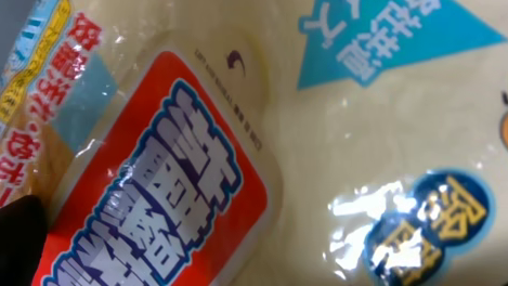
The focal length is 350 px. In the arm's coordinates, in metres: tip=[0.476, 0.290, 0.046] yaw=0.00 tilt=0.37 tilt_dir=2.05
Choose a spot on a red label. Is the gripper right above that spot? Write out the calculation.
Red label: pixel (185, 192)
Where the gripper would land: (221, 216)
Error right in the picture: about -0.007 m
Error up in the picture: about 0.009 m
Picture right, in the arm's axes = (cos(yaw), sin(yaw)) = (cos(0.00), sin(0.00)) = (1.000, 0.000)
Picture up, in the arm's axes = (-sin(yaw), cos(yaw)) = (0.000, 1.000)
Move = error right * picture right + error up * picture up = -0.007 * (1.000, 0.000) + 0.009 * (0.000, 1.000) = (-0.007, 0.009) m
New position = tip + move = (0.476, 0.290) + (-0.007, 0.009) = (0.469, 0.299) m
Distance to move = sqrt((-0.007)^2 + 0.009^2) = 0.011 m
Lined up (within 0.02 m)? 0.011 < 0.02, so yes
